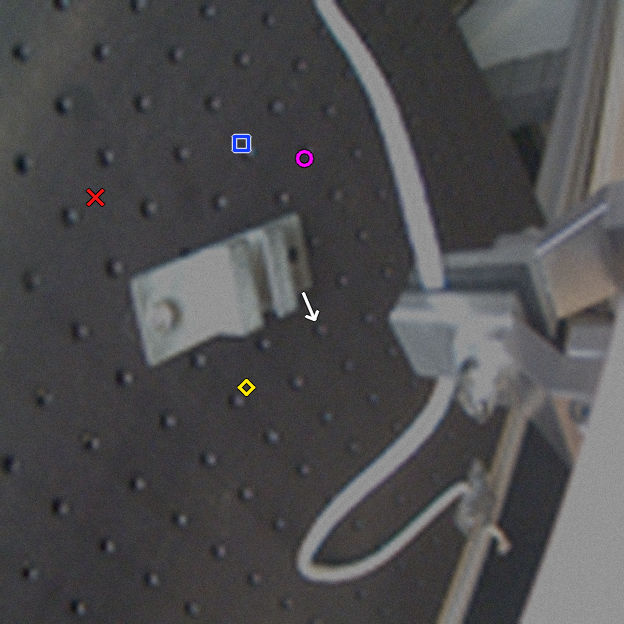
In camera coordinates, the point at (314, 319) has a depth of 27 cm.
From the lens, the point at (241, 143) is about 24 cm away.
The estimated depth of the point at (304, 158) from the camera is 26 cm.
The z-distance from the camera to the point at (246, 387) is 24 cm.
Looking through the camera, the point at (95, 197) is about 20 cm away.
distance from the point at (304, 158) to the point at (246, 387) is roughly 9 cm
